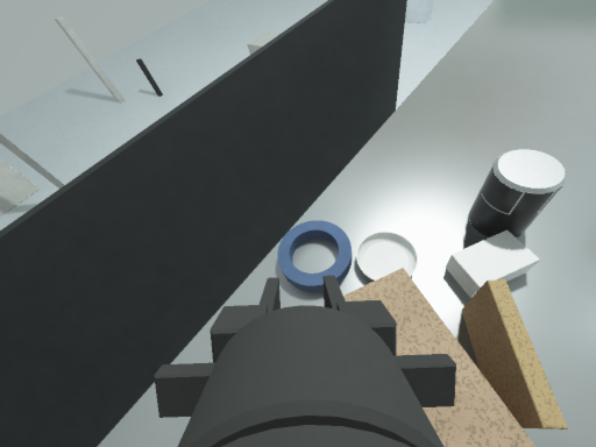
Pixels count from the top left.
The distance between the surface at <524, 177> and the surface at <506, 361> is 20.8cm.
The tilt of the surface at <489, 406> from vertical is 90 deg.
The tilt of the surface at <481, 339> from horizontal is 90 deg.
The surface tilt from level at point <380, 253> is 0 deg.
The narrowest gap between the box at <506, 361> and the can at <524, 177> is 11.3cm.
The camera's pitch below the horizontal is 53 deg.
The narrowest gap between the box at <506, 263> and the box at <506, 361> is 1.5cm.
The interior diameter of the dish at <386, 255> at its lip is 8.2cm.
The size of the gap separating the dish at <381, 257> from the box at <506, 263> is 3.8cm.
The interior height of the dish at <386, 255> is 1.4cm.
